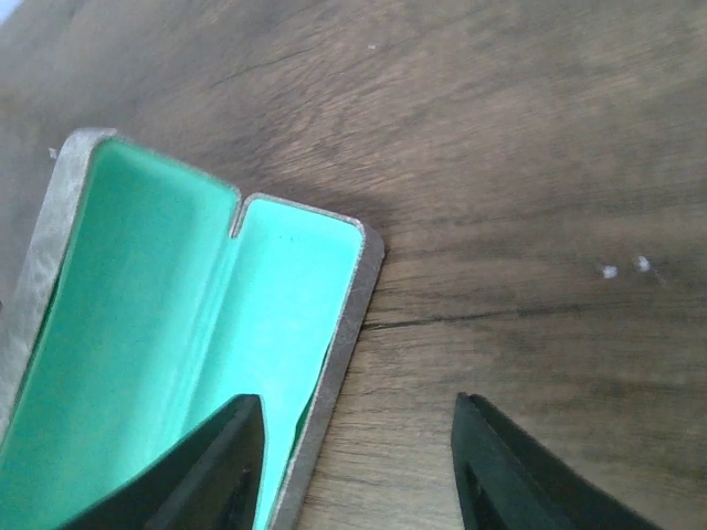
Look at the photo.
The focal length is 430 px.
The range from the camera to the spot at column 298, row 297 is 17 cm.
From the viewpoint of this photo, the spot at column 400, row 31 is 17 cm away.
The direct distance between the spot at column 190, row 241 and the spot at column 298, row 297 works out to 5 cm.
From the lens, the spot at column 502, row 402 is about 13 cm away.
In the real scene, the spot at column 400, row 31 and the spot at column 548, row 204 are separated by 10 cm, point to point.
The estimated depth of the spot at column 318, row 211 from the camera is 16 cm.
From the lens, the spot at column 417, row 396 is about 14 cm away.
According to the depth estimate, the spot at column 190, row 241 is 17 cm from the camera.
